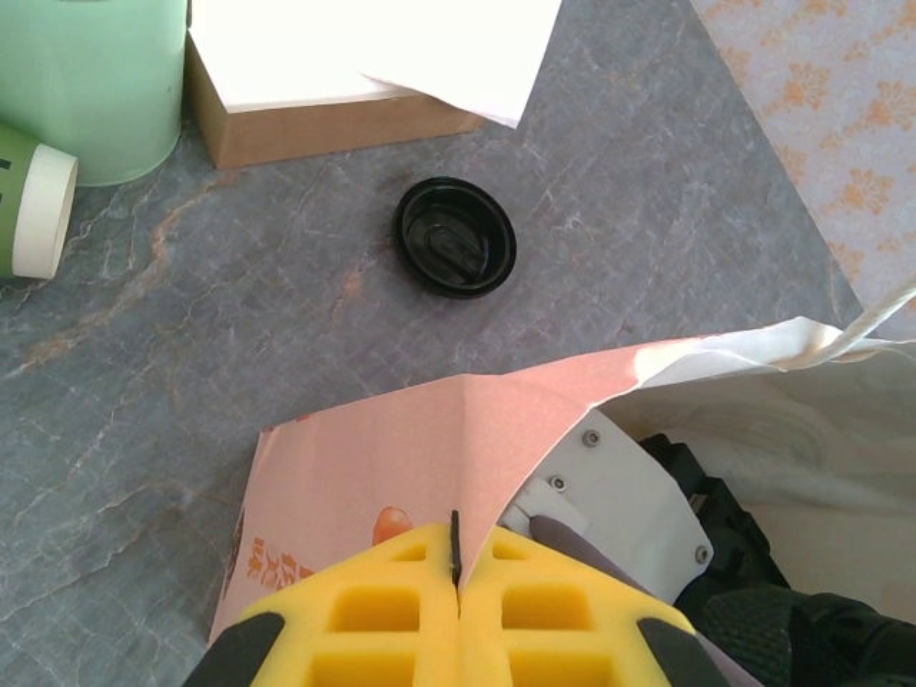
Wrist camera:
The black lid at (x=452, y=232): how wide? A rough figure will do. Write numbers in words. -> eighty-eight millimetres
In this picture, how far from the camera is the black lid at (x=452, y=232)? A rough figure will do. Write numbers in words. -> four hundred six millimetres
